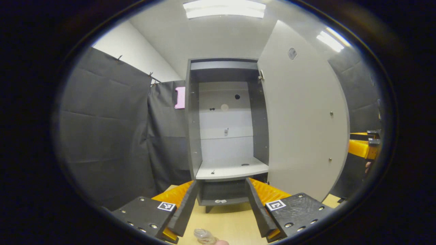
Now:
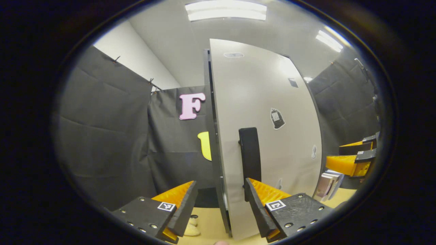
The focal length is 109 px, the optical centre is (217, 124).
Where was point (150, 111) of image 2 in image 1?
[149, 101]
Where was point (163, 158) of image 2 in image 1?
[160, 141]
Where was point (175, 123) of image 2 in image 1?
[171, 111]
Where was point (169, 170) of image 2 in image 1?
[164, 152]
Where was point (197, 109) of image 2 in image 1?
hidden
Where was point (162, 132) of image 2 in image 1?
[160, 119]
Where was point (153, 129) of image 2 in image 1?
[152, 117]
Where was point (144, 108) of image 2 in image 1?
[145, 99]
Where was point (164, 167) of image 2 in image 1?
[160, 149]
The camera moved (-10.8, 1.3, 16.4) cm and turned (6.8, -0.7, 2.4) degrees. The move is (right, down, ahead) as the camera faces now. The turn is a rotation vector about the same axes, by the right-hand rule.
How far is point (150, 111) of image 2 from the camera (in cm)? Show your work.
In image 1: (149, 101)
Lens distortion: too large to triangulate
Estimated depth ≈ 105.8 cm
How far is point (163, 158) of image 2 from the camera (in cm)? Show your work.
In image 1: (160, 141)
Lens distortion: too large to triangulate
Estimated depth ≈ 86.8 cm
